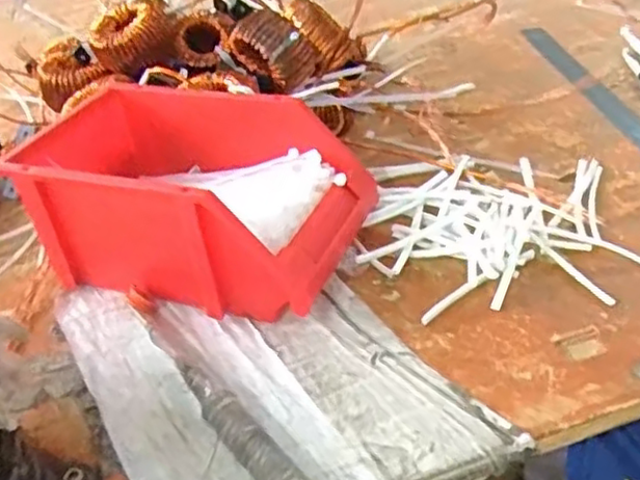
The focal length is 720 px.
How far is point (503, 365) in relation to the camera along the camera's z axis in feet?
1.544

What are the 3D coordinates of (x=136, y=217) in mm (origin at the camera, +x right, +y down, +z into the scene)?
(-130, -16, 516)

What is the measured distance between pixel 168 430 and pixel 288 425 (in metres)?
0.077

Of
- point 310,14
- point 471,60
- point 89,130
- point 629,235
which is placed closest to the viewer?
point 629,235

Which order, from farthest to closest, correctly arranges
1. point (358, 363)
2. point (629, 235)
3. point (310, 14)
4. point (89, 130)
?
point (310, 14) > point (89, 130) > point (629, 235) > point (358, 363)

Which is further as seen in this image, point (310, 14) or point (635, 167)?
point (310, 14)

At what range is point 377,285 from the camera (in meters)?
0.554

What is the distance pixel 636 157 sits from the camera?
0.651 m

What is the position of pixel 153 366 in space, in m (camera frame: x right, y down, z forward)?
(-0.115, 0.087, 0.503)

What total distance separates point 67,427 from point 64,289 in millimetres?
147

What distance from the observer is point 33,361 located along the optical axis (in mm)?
525

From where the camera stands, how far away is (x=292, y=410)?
462 mm

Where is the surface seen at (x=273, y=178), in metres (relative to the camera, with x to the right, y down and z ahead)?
(-0.036, -0.048, 0.560)

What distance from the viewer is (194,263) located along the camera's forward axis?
514 mm

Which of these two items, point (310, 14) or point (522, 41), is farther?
point (522, 41)

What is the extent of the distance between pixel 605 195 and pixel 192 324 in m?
0.360

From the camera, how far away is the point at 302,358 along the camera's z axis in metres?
0.498

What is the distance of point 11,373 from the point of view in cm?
43.7

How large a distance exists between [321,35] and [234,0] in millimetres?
153

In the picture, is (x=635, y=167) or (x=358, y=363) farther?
(x=635, y=167)

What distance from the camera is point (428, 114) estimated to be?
66.9 cm

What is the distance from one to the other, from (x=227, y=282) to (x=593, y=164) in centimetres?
34.9

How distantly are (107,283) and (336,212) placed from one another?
196mm
